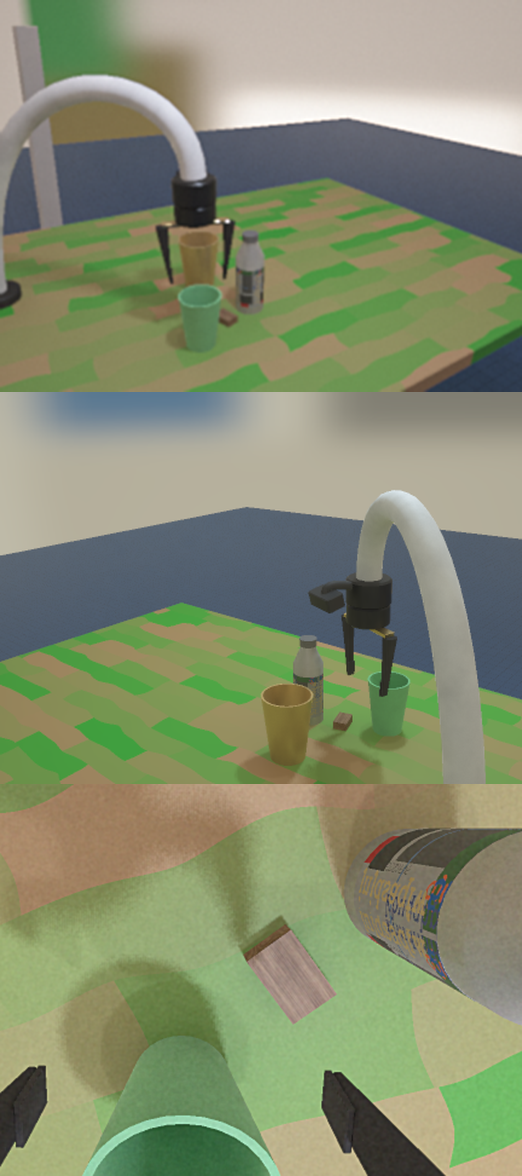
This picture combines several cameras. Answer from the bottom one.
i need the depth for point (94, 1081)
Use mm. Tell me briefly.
In this image, the depth of point (94, 1081) is roughly 259 mm.

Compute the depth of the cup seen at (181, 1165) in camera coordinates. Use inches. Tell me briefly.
From the lens, the cup seen at (181, 1165) is about 9.5 in away.

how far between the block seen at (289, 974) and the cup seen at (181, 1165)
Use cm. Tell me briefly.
The block seen at (289, 974) and the cup seen at (181, 1165) are 9.9 cm apart.

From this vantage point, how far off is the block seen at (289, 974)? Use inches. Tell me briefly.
Seen from the camera, the block seen at (289, 974) lies at a depth of 9.6 in.

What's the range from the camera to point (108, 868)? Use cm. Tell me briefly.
Along the camera's viewing axis, point (108, 868) is 23.2 cm out.

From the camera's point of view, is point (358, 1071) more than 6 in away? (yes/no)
yes

